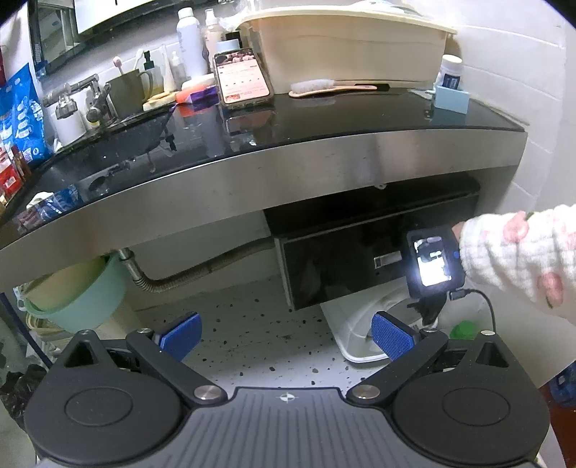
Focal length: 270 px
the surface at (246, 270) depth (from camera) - 42.4 in
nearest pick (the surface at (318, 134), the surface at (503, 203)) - the surface at (318, 134)
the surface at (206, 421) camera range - 1.9 in
